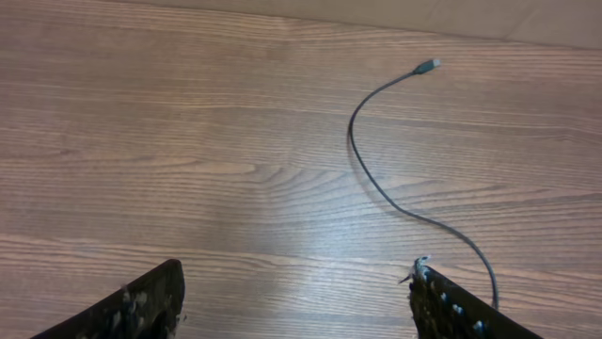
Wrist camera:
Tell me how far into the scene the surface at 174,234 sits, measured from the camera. 0.410 m
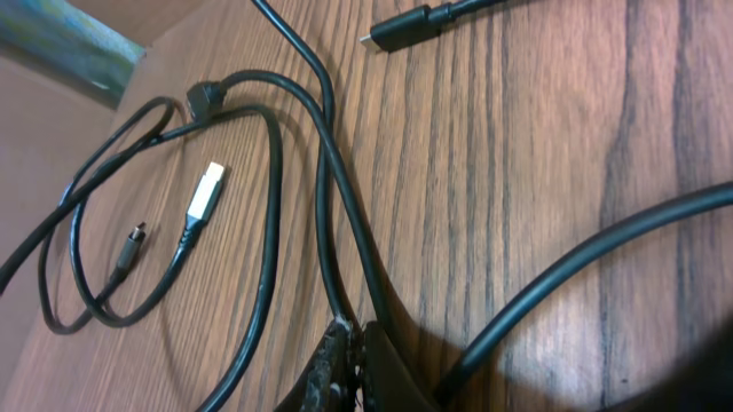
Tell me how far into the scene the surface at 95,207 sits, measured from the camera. 0.307 m
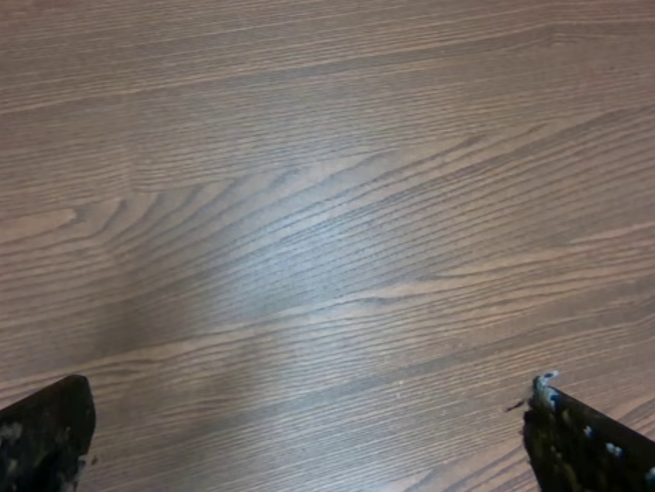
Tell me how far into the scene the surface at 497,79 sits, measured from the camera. 0.446 m
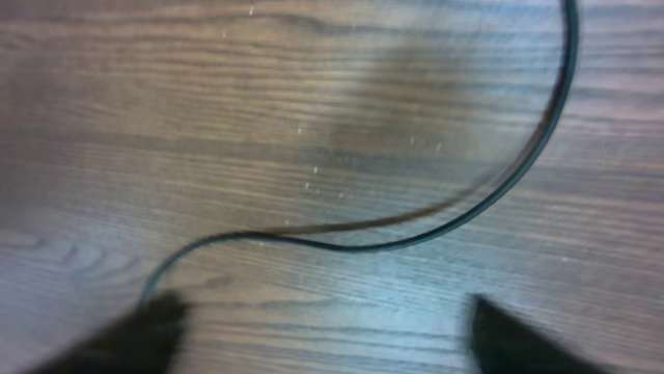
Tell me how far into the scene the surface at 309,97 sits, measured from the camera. 0.174 m
